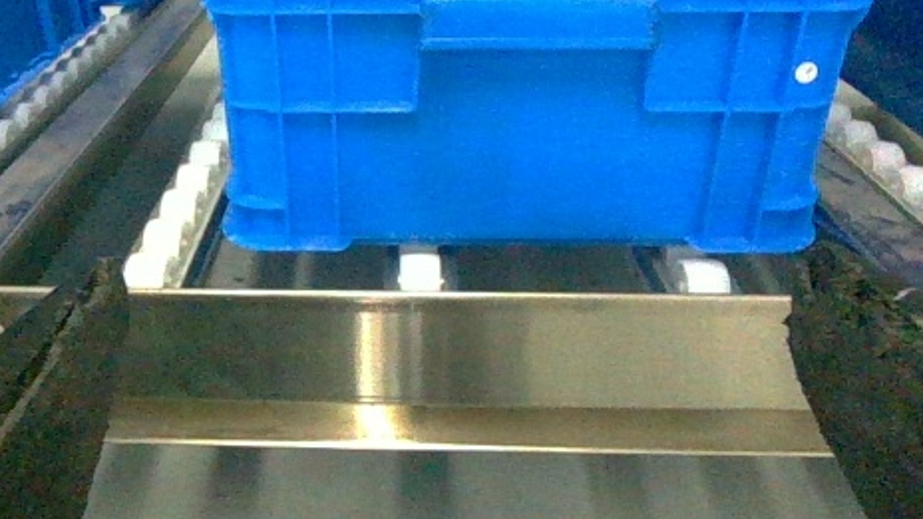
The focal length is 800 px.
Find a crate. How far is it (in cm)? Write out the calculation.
Location: (472, 58)
Edges: (221, 49), (844, 49)
Apparent size = 844 - 221 = 623 px
Physical size ≈ 29.4 cm
Distance from the camera = focal length × physical size / apparent size = 800 × 29.4 / 623 = 37.8 cm
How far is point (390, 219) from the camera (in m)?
0.420
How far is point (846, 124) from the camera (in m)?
0.591
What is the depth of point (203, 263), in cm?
49.0
